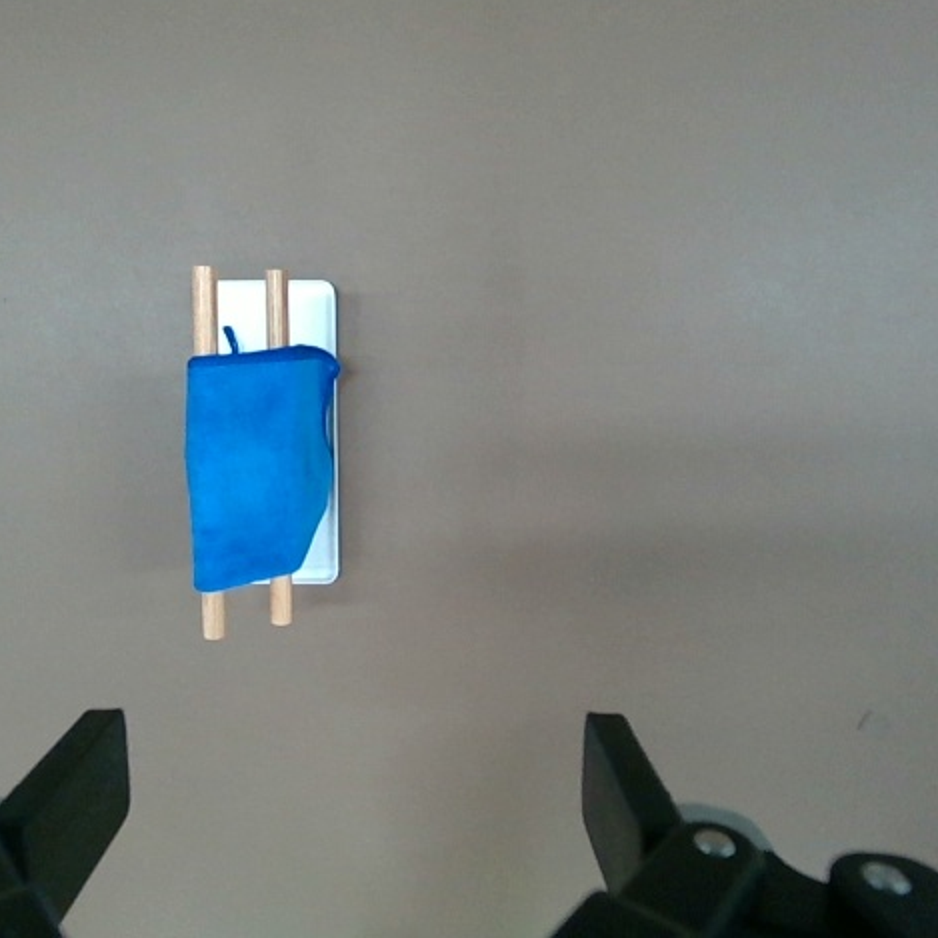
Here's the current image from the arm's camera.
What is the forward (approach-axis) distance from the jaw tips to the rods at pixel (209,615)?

Approx. 348 mm.

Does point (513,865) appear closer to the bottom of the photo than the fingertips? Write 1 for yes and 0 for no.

1.

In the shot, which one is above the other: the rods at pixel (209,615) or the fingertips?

The rods at pixel (209,615).

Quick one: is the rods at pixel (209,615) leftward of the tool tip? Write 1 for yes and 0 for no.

1

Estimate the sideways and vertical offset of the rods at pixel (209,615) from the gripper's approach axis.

Left: 121 mm and down: 68 mm.

